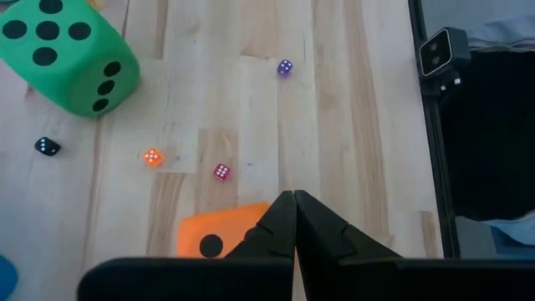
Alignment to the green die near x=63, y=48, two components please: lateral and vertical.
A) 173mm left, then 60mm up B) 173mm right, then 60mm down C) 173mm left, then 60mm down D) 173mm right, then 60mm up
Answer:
A
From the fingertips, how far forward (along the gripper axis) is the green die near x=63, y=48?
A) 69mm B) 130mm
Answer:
B
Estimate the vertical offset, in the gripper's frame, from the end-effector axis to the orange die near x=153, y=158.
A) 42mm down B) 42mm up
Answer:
A
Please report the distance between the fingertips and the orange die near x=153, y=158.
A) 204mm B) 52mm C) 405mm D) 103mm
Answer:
A
